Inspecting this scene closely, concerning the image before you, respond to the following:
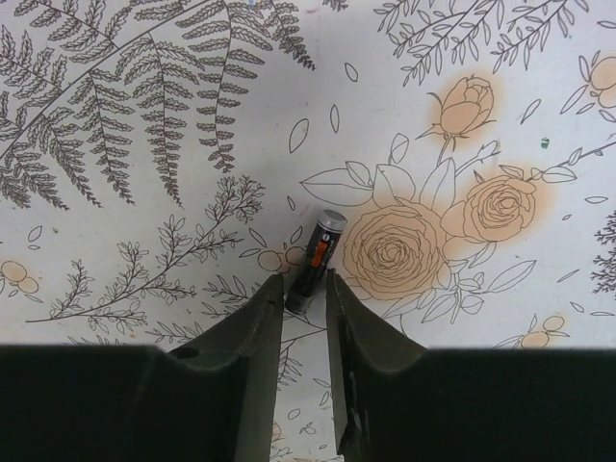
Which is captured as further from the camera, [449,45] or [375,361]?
[449,45]

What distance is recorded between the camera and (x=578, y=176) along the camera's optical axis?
132 millimetres

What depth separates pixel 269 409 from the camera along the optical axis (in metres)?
0.10

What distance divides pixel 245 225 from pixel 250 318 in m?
0.05

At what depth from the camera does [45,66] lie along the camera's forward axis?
12.0 centimetres

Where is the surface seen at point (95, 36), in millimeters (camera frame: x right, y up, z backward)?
(-66, 62, -116)

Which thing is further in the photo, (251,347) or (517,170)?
(517,170)

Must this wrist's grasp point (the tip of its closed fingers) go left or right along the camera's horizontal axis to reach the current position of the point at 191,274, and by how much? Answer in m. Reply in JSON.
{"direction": "left", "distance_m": 0.046}

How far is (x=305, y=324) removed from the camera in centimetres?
16.0

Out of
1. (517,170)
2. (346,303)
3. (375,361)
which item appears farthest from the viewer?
(517,170)

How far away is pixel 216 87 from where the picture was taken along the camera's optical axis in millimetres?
122

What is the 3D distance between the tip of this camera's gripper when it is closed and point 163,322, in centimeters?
6.5

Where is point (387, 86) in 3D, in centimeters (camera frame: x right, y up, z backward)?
(2.5, 4.8, -12.1)

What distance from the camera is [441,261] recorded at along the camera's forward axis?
0.15 meters

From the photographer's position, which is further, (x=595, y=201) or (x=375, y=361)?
(x=595, y=201)

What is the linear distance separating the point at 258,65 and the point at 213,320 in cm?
10.2

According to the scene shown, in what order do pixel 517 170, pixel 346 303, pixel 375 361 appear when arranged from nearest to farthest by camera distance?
1. pixel 375 361
2. pixel 346 303
3. pixel 517 170

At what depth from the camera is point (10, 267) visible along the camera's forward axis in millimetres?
151

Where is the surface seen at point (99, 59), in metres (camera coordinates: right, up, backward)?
(-0.067, 0.056, -0.119)

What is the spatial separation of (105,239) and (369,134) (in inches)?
4.20

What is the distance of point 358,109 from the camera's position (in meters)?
0.12

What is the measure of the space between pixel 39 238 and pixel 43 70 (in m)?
0.06

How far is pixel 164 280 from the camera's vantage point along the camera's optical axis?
0.15m

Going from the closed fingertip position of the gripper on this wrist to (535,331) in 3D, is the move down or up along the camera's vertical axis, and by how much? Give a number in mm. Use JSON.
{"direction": "down", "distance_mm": 22}

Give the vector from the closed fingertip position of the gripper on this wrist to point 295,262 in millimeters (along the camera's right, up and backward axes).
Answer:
(-4, 9, 1)

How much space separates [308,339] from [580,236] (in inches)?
4.50
